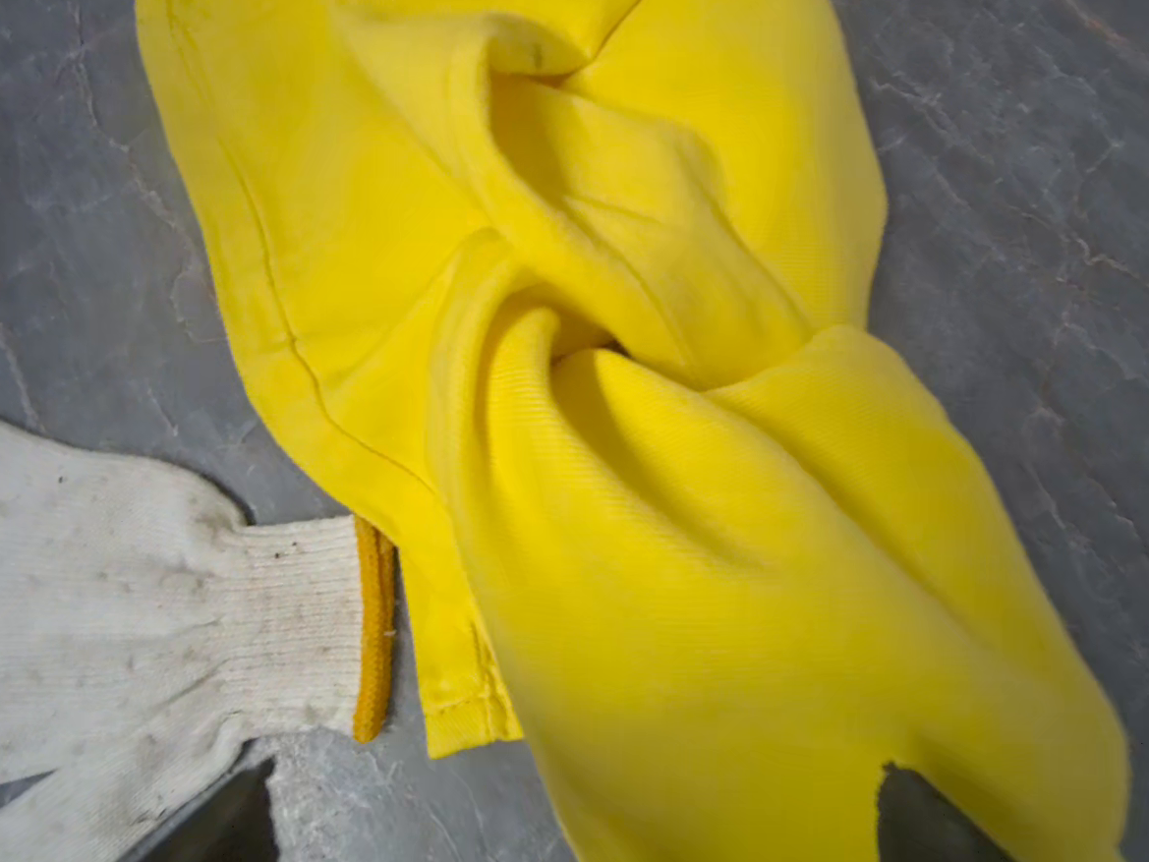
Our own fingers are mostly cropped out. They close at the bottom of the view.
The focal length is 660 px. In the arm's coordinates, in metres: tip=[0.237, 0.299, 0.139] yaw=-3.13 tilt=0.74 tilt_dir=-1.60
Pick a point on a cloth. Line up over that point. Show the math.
Cloth: at (807, 545)
Spot straight below the gripper: (555, 759)
Error right in the picture ≈ 0.047 m
Error up in the picture ≈ 0.040 m
Picture right, in the arm's axes = (cos(yaw), sin(yaw)) = (cos(-3.13), sin(-3.13)) = (-1.000, -0.012)
Picture up, in the arm's axes = (-sin(yaw), cos(yaw)) = (0.012, -1.000)
Move = error right · picture right + error up · picture up = 0.047 · (-1.000, -0.012) + 0.040 · (0.012, -1.000) = (-0.047, -0.041) m
Goal = tip + move = (0.237, 0.299) + (-0.047, -0.041) = (0.190, 0.258) m
Distance to move = √((-0.047)² + (-0.041)²) = 0.062 m
Lined up before moving (within 0.02 m)? 0.062 ≥ 0.02, so no
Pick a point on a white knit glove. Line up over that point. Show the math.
White knit glove: at (105, 631)
Spot straight below the gripper: (555, 759)
Error right in the picture ≈ -0.147 m
Error up in the picture ≈ 0.025 m
Picture right, in the arm's axes = (cos(yaw), sin(yaw)) = (cos(-3.13), sin(-3.13)) = (-1.000, -0.012)
Picture up, in the arm's axes = (-sin(yaw), cos(yaw)) = (0.012, -1.000)
Move = error right · picture right + error up · picture up = -0.147 · (-1.000, -0.012) + 0.025 · (0.012, -1.000) = (0.147, -0.023) m
Goal = tip + move = (0.237, 0.299) + (0.147, -0.023) = (0.384, 0.276) m
Distance to move = √(0.147² + (-0.023)²) = 0.149 m
Lined up before moving (within 0.02 m)? 0.149 ≥ 0.02, so no
